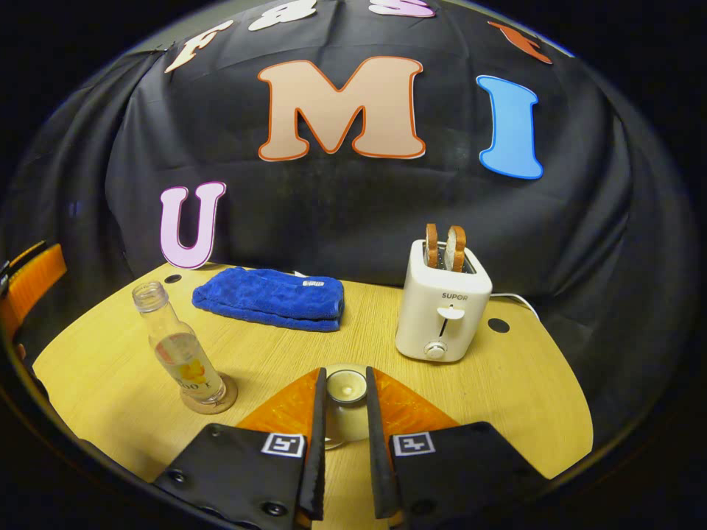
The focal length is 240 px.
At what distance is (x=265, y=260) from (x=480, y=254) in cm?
57.9

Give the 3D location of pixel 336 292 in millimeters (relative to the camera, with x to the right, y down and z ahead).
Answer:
(-35, 67, 502)

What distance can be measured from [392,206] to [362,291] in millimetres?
243

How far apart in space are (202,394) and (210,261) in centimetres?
59.4

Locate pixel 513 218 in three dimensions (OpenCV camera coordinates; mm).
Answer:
(362, -121, 440)

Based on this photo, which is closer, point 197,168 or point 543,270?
point 543,270

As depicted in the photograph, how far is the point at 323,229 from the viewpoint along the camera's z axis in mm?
590

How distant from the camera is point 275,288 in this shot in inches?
19.82

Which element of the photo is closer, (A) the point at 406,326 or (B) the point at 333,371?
(B) the point at 333,371

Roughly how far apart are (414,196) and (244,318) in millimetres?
467

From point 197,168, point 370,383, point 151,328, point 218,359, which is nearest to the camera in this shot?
point 370,383

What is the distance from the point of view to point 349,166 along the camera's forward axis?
50.2 cm

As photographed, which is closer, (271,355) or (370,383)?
(370,383)

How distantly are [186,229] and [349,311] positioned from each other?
60.4 cm

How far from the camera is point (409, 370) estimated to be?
0.333 meters

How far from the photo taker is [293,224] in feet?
1.966

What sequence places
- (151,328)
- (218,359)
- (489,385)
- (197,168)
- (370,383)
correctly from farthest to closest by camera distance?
(197,168) → (218,359) → (489,385) → (151,328) → (370,383)

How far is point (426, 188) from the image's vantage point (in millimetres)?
487

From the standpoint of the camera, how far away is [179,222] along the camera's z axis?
607mm

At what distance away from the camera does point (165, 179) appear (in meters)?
0.557

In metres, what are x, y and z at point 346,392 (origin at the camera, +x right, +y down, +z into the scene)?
(-0.004, 0.086, 0.123)

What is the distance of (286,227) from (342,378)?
0.541 m

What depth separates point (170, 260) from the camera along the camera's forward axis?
0.610 m
